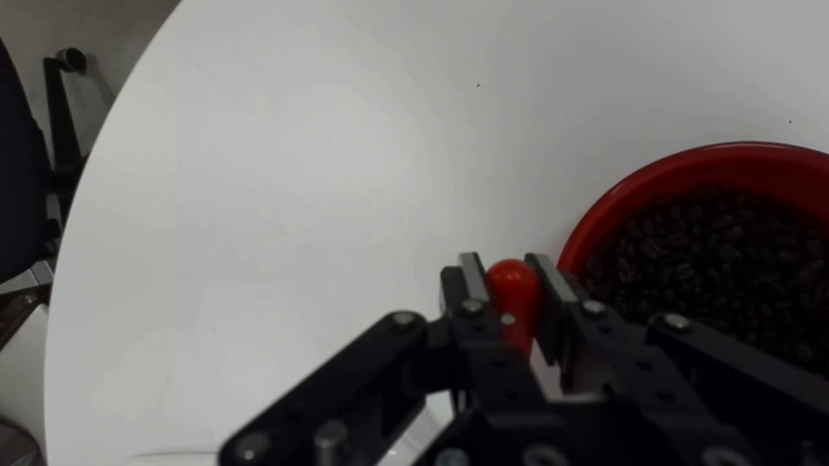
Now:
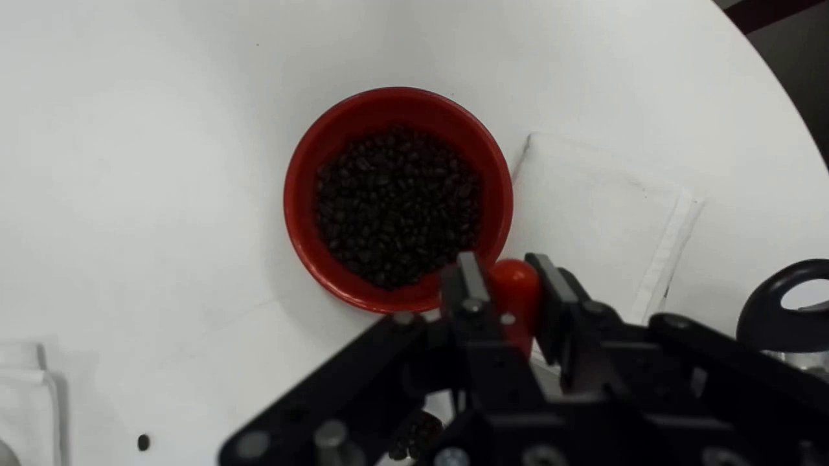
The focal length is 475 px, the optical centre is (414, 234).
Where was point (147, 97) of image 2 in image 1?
[350, 165]
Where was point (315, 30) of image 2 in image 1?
[558, 51]
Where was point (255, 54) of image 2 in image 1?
[476, 96]
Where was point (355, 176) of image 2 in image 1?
[639, 265]
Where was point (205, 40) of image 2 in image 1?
[412, 86]
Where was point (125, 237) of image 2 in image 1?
[340, 331]
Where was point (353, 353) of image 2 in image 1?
on the gripper
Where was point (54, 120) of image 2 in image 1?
[257, 200]
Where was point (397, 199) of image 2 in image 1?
[707, 297]
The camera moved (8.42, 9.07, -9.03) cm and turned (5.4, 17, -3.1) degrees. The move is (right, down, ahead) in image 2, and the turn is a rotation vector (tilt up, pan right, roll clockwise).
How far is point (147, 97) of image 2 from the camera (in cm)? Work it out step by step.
In image 1: (350, 165)
Lens distortion: small
Corrected for the turn = (350, 165) rotated by (-5.4, -17, 3.1) degrees = (200, 199)
Parallax in y = 199 - 97 = 102 px
Pixels from centre = 199 - 234 = -35 px
Depth = (focal length × move down - pixels from centre × move ahead) / parallax = (475 × 9.07 - (-35) × (-9.03)) / 102 = (4308.25 - 316.05) / 102 = 3992.2 / 102 = 39.1 cm
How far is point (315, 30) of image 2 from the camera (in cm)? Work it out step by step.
In image 1: (558, 51)
Lens distortion: small
Corrected for the turn = (558, 51) rotated by (-5.4, -17, 3.1) degrees = (419, 112)
Parallax in x = 419 - 315 = 104 px
Pixels from centre = 419 - 414 = 5 px
Depth = (focal length × move right - pixels from centre × move ahead) / parallax = (475 × 8.42 - 5 × (-9.03)) / 104 = (3999.5 - (-45.15)) / 104 = 4044.65 / 104 = 38.9 cm
